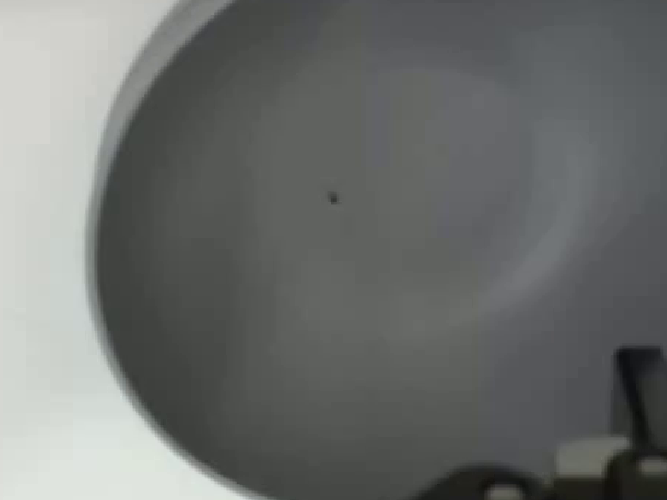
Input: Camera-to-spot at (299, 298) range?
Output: 33.6 centimeters.
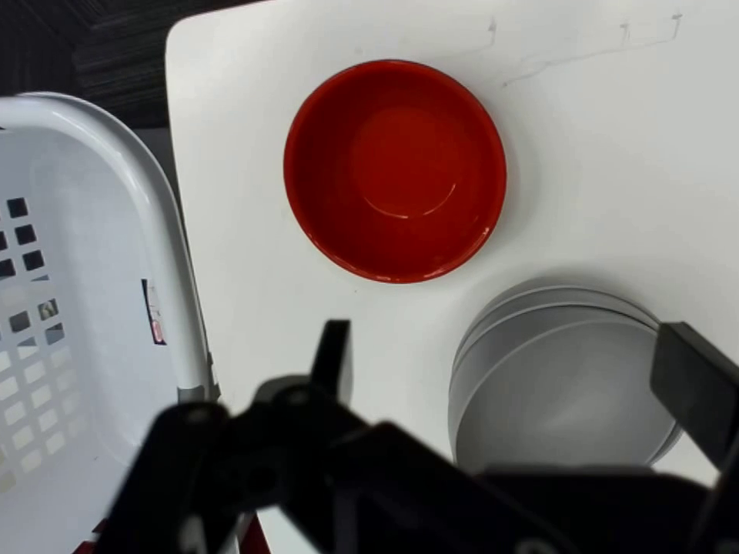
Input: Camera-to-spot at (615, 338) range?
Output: 44.6 centimeters.
